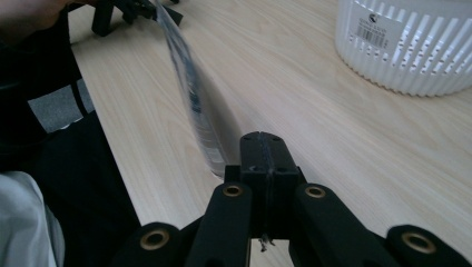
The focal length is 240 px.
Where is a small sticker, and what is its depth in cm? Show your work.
Pixel: (377, 29)
Endpoints: (351, 16), (399, 40)
Apparent size = sqrt((399 - 351)**2 + (40 - 16)**2) = 54 px
Real size ~ 4.8 cm
Distance = focal length * real size / apparent size = 240 * 4.8 / 54 = 21.3 cm
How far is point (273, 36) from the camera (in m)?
0.321
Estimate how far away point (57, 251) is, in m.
0.275
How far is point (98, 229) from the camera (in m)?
0.309
